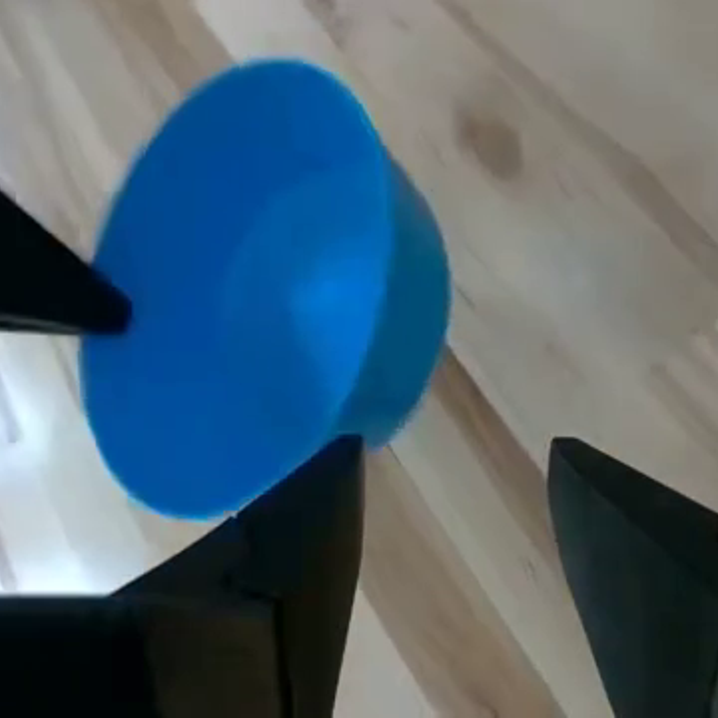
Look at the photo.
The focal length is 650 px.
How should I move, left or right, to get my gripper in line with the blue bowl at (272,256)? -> left
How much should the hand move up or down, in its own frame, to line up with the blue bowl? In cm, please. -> 1.9 up
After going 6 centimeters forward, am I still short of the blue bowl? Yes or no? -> Yes
